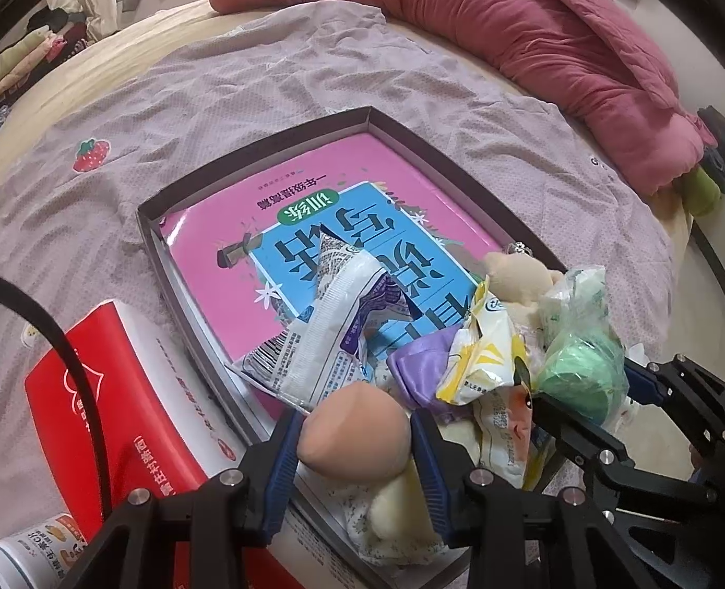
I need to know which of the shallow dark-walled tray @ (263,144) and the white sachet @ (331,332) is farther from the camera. The more distant is the shallow dark-walled tray.
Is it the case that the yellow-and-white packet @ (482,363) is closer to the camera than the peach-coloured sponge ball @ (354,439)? no
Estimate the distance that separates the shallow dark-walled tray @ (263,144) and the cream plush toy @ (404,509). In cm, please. 26.5 centimetres or so.
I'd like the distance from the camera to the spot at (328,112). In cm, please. 29.3 centimetres, roughly.
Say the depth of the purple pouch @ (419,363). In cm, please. About 13.7 centimetres.
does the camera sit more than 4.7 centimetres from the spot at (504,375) yes
